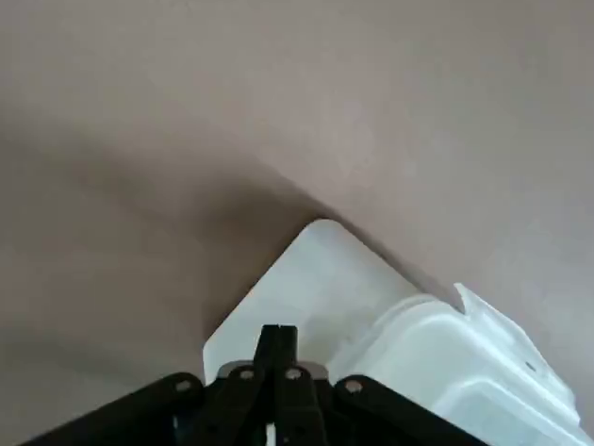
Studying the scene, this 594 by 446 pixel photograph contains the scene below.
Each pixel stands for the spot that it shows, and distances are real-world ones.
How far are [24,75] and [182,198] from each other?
87 mm

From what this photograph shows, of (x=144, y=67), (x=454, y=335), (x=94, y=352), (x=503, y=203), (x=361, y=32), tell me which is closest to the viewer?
(x=454, y=335)

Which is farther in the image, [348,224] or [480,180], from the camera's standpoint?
[480,180]

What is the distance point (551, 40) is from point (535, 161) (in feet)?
0.28

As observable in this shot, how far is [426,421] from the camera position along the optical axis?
86 mm

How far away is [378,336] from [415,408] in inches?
2.11

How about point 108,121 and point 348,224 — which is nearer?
point 108,121

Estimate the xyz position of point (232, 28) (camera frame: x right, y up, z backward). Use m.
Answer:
(-0.031, 0.094, -0.177)

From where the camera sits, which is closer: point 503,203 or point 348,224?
point 348,224

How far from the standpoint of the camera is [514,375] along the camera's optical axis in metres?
0.15

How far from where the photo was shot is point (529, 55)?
0.786 ft

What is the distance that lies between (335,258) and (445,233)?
0.426 ft

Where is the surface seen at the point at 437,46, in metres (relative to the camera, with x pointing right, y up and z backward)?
(0.083, 0.105, -0.216)

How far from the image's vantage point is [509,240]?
31.3 cm

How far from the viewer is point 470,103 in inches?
9.46

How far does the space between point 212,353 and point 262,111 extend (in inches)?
6.01

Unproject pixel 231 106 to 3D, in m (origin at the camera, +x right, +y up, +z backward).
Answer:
(-0.034, 0.061, -0.192)

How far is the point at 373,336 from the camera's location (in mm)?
146

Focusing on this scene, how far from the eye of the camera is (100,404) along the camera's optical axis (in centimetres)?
24.4

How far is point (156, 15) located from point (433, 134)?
175mm

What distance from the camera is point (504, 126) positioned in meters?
0.26

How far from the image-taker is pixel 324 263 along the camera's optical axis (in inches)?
7.80

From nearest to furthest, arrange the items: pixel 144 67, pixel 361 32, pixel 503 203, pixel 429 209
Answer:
pixel 144 67
pixel 361 32
pixel 429 209
pixel 503 203
